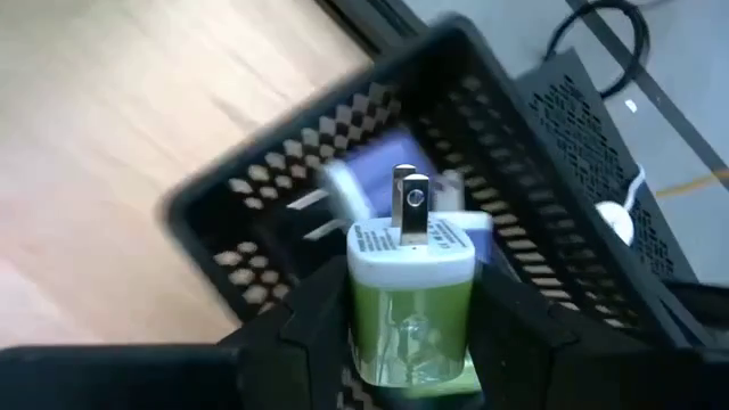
> Let me know whether the spot at (x=684, y=345) is farther from the camera than 8 centimetres.
yes
> The green-and-white plug-in wall charger near (x=410, y=302): more than 5 centimetres from the lens or not?
yes
> Checking: how far is the spot at (x=322, y=208) from my camera right now? Reply in plain English.
Depth: 13.1 centimetres.
